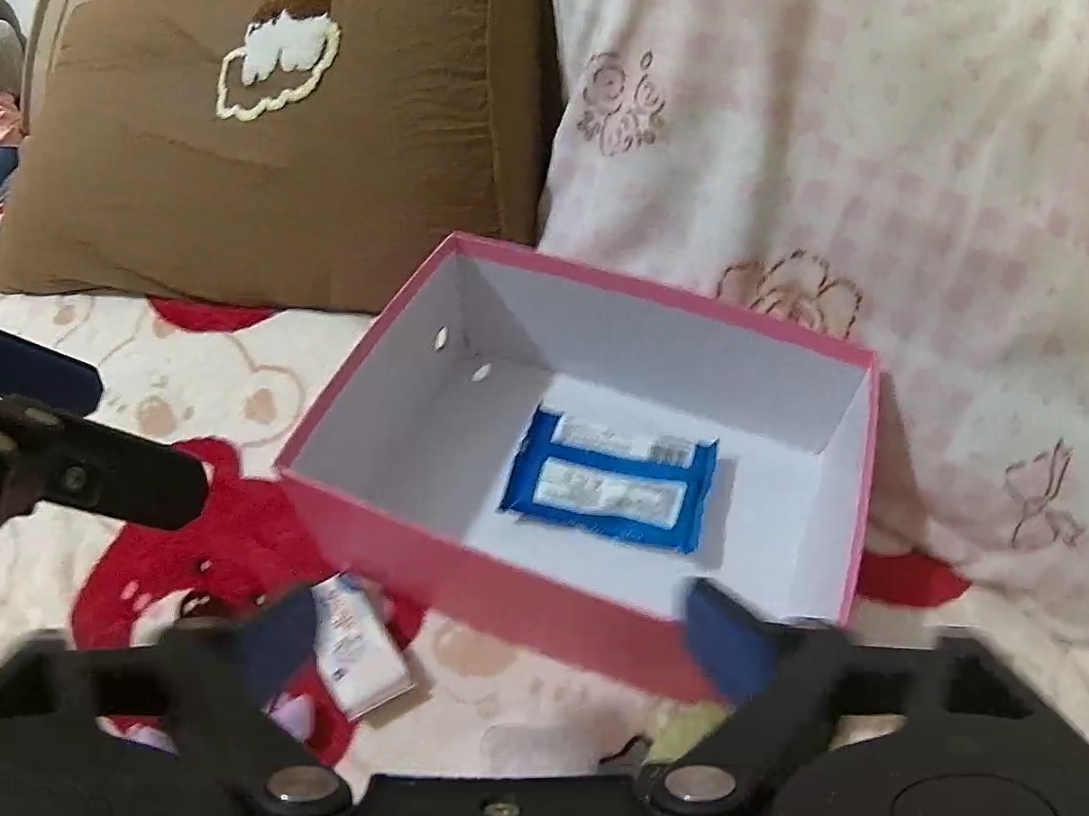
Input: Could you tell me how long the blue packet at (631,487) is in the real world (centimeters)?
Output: ~12.1cm
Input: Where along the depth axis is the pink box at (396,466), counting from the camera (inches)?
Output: ~17.5in
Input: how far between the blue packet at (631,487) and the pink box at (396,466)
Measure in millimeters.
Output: ~155mm
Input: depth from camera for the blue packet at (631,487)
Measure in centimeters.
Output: ~40.2cm
